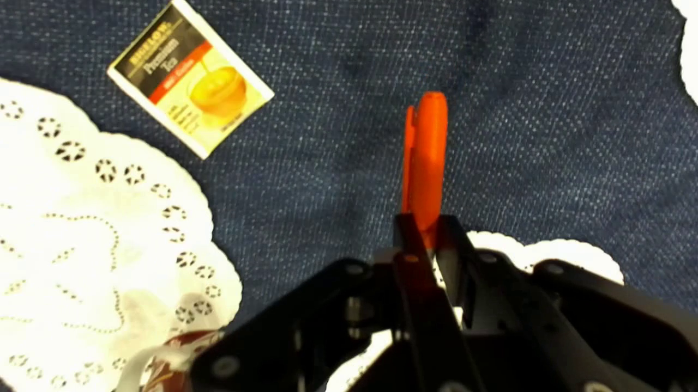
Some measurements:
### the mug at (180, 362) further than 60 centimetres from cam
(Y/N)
N

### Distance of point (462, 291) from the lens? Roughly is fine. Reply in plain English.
Roughly 13 centimetres.

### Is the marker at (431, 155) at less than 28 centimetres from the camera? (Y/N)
Y

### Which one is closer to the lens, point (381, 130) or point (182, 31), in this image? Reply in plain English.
It looks like point (182, 31) is nearer.

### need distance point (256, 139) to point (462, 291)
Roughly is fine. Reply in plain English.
About 14 centimetres.

